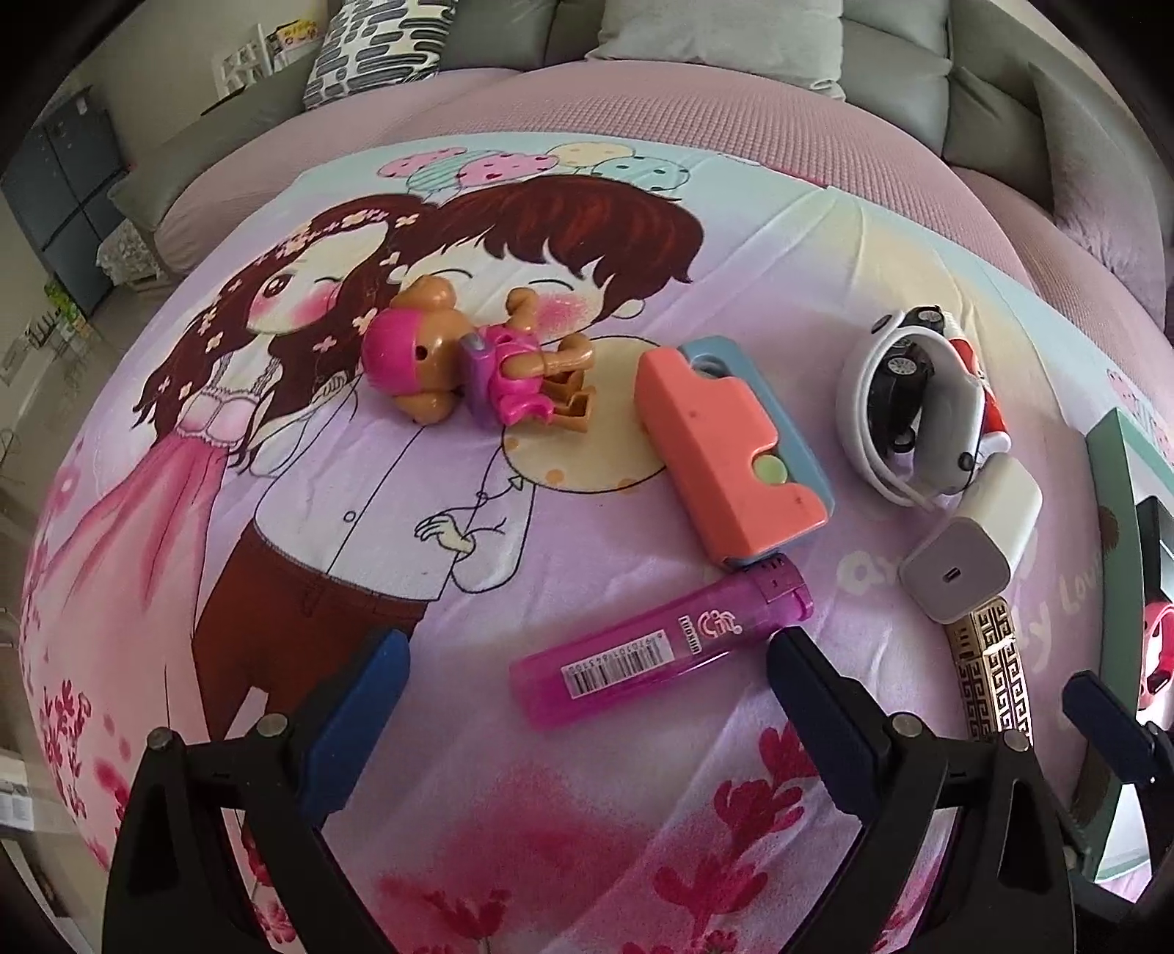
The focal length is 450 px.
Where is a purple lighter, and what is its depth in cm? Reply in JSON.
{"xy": [564, 684], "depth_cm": 10.3}
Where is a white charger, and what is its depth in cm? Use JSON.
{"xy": [968, 561], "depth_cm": 9.0}
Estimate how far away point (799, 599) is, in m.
0.109
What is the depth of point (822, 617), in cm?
11.3
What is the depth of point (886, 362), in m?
0.116
